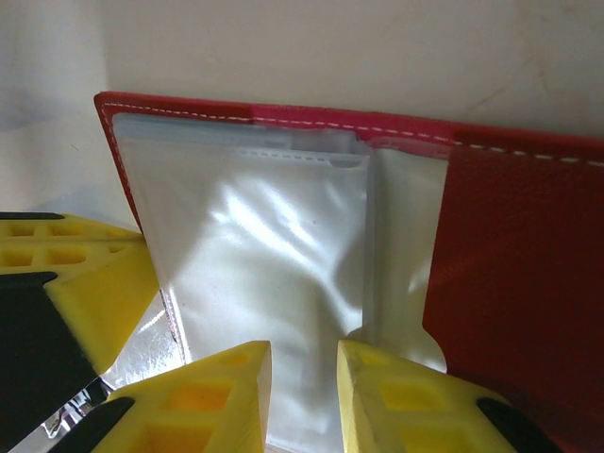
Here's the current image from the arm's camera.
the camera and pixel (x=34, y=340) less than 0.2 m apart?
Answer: Yes
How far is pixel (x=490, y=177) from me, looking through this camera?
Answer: 0.060 m
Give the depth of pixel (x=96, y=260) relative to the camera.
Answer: 0.110 m
